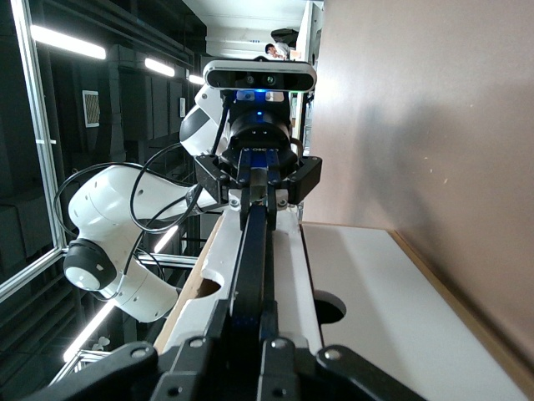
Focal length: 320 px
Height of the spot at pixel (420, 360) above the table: 5.9 cm.
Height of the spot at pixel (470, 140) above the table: 0.0 cm.
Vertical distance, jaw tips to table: 16.0 cm.
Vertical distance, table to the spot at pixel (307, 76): 12.7 cm.
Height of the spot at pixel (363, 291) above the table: 7.5 cm.
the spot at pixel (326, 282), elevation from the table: 10.3 cm.
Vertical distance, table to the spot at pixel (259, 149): 16.8 cm.
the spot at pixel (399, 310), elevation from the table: 5.4 cm.
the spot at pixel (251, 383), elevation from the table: 15.5 cm.
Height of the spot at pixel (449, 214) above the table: 0.0 cm.
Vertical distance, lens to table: 15.3 cm.
